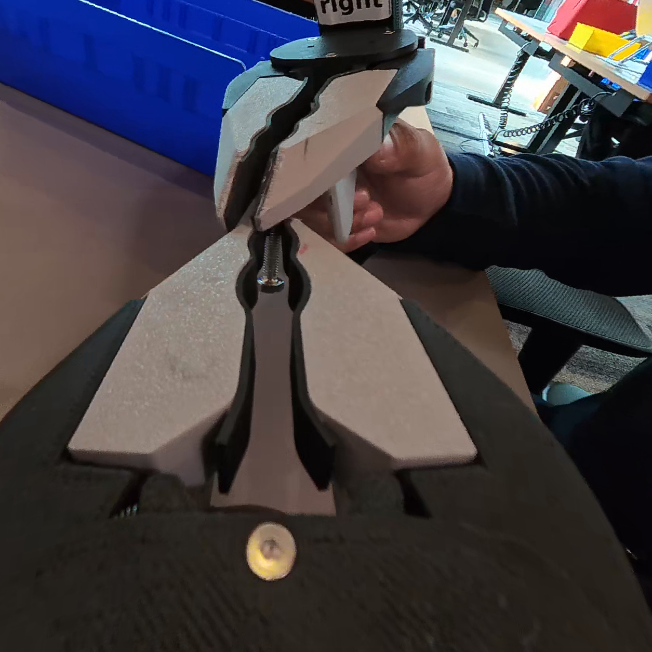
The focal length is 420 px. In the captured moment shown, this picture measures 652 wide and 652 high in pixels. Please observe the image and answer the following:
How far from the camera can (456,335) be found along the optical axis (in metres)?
0.30

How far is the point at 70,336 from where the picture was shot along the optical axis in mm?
200

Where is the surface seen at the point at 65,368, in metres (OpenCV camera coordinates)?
(-0.049, 0.007, 0.075)

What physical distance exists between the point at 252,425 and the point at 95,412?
139mm

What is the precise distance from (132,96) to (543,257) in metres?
0.36

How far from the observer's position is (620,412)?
1.146 ft

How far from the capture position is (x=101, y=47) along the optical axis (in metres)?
0.27

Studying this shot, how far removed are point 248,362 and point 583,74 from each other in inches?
114.06

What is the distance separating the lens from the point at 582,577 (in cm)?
6.1

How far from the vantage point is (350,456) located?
73 millimetres

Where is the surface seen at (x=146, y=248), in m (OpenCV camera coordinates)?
(-0.118, -0.052, 0.255)

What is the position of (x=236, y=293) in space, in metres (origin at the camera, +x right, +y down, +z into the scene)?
(-0.021, -0.008, 0.096)

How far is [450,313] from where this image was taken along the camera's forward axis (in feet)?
1.02

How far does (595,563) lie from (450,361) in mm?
34

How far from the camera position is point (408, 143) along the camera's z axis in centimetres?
22.4

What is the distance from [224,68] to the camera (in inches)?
10.02

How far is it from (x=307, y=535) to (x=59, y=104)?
0.43 metres
